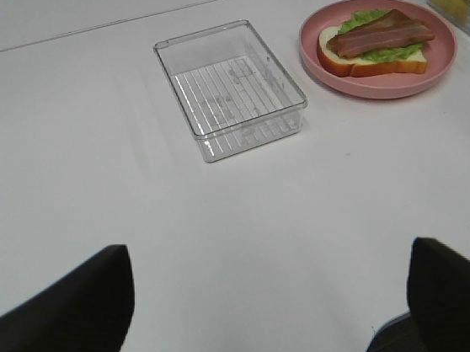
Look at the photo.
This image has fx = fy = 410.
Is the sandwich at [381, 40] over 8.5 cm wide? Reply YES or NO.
YES.
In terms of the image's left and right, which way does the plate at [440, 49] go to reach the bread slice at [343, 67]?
Left.
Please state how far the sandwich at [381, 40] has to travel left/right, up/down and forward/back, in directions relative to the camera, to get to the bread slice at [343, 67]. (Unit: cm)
5.0 cm left / 3.5 cm down / 0.2 cm back.
